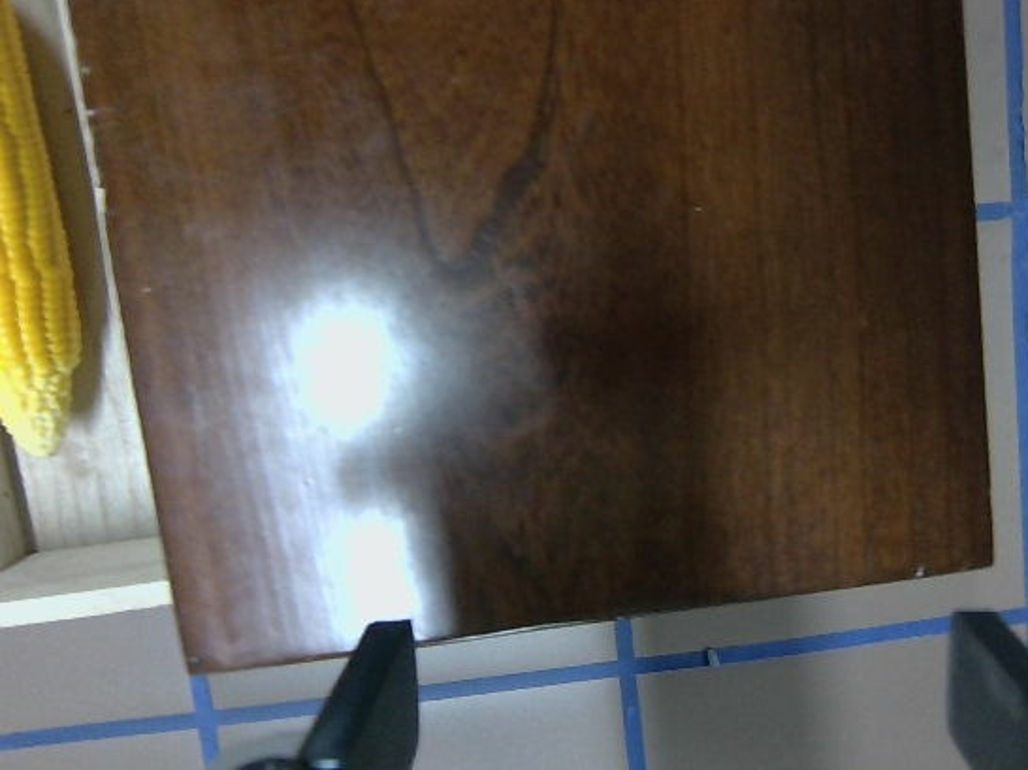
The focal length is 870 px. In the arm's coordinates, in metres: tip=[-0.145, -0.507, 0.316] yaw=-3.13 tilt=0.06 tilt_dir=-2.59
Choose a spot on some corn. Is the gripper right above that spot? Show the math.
Corn: at (40, 313)
Spot straight below the gripper: (630, 474)
Gap right in the picture ≈ -0.211 m
Gap up in the picture ≈ 0.052 m
Picture right, in the arm's axes = (cos(yaw), sin(yaw)) = (cos(-3.13), sin(-3.13)) = (-1.000, -0.012)
Picture up, in the arm's axes = (-sin(yaw), cos(yaw)) = (0.012, -1.000)
Move = gap right * picture right + gap up * picture up = -0.211 * (-1.000, -0.012) + 0.052 * (0.012, -1.000) = (0.212, -0.049) m
Goal = tip + move = (-0.145, -0.507) + (0.212, -0.049) = (0.067, -0.556) m
Length of the move = sqrt(0.212^2 + (-0.049)^2) = 0.218 m
Lined up (within 0.02 m)? 0.218 >= 0.02, so no
